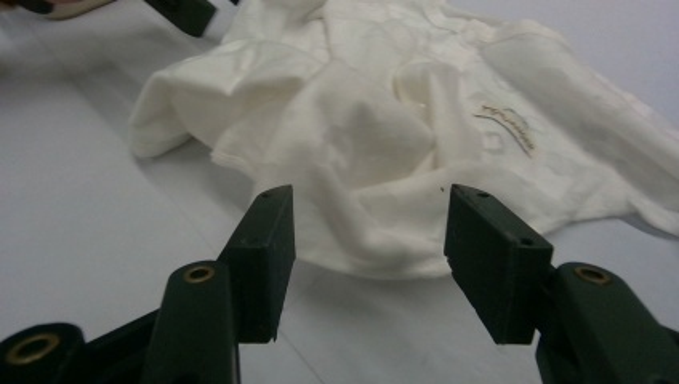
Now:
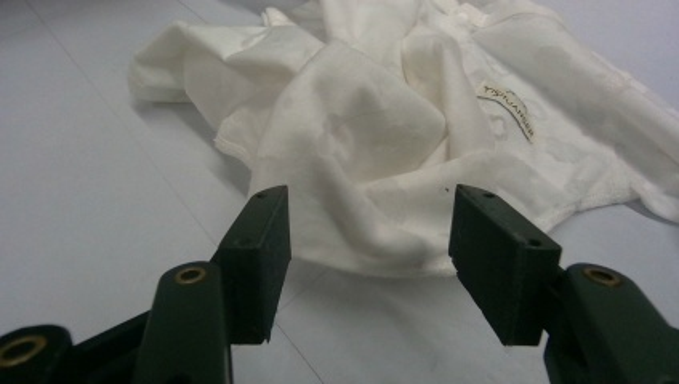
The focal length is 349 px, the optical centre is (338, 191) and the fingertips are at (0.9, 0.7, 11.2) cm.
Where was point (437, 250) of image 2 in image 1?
[425, 253]
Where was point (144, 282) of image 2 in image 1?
[154, 293]
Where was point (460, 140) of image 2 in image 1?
[445, 151]
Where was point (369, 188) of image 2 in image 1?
[362, 194]
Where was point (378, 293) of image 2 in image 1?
[372, 296]
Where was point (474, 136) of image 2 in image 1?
[458, 149]
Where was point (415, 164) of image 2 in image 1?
[405, 172]
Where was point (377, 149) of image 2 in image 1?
[371, 158]
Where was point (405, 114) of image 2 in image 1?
[398, 127]
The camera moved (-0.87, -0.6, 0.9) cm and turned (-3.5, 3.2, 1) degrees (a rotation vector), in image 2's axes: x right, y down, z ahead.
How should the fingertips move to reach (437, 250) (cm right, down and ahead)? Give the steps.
Match in image 1: (425, 253)
Lens distortion: small
Corrected for the turn = (425, 253) rotated by (3.5, -3.2, -1) degrees = (405, 229)
Parallax in x = 405 − 437 = -32 px
Pixels from centre = 405 − 338 = 67 px
Depth = (focal length × move right − pixels from centre × move ahead) / parallax = (349 × (-0.87) − 67 × 0.9) / (-32) = (-303.63 − 60.3) / (-32) = -363.93 / (-32) = 11.4 cm
Right of the camera = (x − centre x) × depth / focal length = (437 − 338) × 11.4 / 349 = 3.2 cm
Down from the camera = (y − centre y) × depth / focal length = (250 − 191) × 11.4 / 349 = 1.9 cm
Offset = (right, down, depth) − fingertips = (3.2, 1.9, 11.4) − (0.9, 0.7, 11.2) = (2.3, 1.2, 0.2) cm
If I closed now, would that point be between the fingertips? maybe
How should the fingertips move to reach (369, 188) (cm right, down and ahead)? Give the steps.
Match in image 1: (362, 194)
Lens distortion: small
Corrected for the turn = (362, 194) rotated by (3.5, -3.2, -1) degrees = (342, 172)
Parallax in x = 342 − 369 = -27 px
Pixels from centre = 342 − 338 = 4 px
Depth = (focal length × move right − pixels from centre × move ahead) / parallax = (349 × (-0.87) − 4 × 0.9) / (-27) = (-303.63 − 3.6) / (-27) = -307.23 / (-27) = 11.4 cm
Right of the camera = (x − centre x) × depth / focal length = (369 − 338) × 11.4 / 349 = 1.0 cm
Down from the camera = (y − centre y) × depth / focal length = (188 − 191) × 11.4 / 349 = -0.1 cm
Offset = (right, down, depth) − fingertips = (1.0, -0.1, 11.4) − (0.9, 0.7, 11.2) = (0.1, -0.8, 0.2) cm
If I closed now, would that point be between the fingertips? yes
